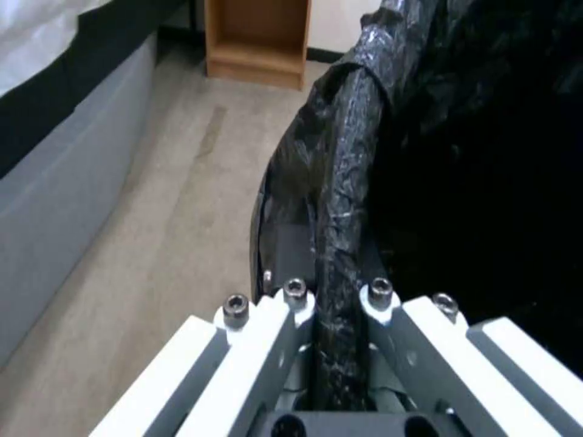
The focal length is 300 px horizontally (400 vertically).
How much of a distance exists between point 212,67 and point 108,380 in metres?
0.987

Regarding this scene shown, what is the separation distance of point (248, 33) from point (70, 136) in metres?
1.023

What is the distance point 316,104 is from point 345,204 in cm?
4.7

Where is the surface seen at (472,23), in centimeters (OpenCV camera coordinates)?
(9.3, -7.5, 15.1)

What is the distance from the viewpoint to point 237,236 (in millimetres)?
677

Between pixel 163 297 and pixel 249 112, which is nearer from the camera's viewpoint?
pixel 163 297

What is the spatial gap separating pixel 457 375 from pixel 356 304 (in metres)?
0.031

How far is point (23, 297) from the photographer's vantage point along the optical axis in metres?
0.454

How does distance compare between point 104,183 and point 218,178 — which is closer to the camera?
point 104,183

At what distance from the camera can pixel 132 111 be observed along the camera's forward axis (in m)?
0.770

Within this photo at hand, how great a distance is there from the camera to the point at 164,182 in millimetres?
764

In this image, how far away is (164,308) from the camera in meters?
0.544

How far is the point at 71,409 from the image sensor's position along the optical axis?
42.5 cm

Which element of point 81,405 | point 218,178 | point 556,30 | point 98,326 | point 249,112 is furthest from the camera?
point 249,112

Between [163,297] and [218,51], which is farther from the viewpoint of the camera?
[218,51]

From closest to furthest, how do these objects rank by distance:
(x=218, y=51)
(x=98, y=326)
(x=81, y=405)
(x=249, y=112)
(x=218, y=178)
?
(x=81, y=405) → (x=98, y=326) → (x=218, y=178) → (x=249, y=112) → (x=218, y=51)

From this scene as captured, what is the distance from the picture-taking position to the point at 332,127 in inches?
4.19

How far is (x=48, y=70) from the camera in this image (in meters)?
0.476

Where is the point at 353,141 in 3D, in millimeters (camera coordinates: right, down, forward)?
(21, -19, 99)

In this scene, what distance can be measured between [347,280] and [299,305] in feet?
0.050

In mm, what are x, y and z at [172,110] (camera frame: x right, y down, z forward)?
(-401, -270, 996)

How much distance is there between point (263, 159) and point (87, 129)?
44.3 cm

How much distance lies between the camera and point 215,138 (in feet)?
3.027
